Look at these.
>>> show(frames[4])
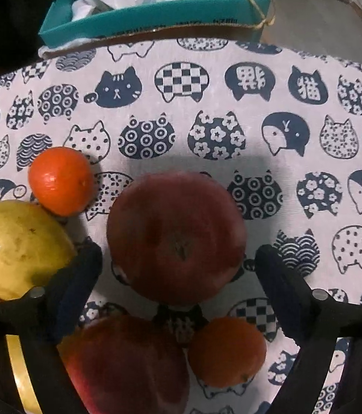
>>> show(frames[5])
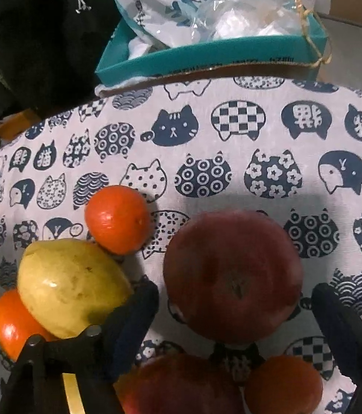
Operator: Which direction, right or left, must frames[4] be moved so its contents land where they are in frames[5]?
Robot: right
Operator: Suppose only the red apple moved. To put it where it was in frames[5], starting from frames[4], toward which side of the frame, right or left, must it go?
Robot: right
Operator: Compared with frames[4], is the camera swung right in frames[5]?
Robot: no
